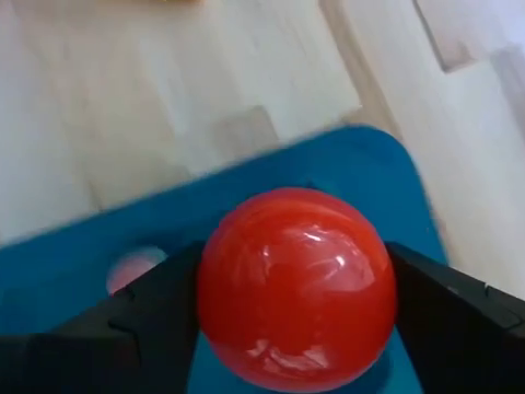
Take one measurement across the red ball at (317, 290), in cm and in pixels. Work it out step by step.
True size ≈ 4.9 cm
Opposite edges: (198, 290), (395, 290)
Size in the image = 395 − 198 = 197 px
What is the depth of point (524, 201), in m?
0.173
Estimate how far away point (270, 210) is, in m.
0.085
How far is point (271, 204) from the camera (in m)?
0.087
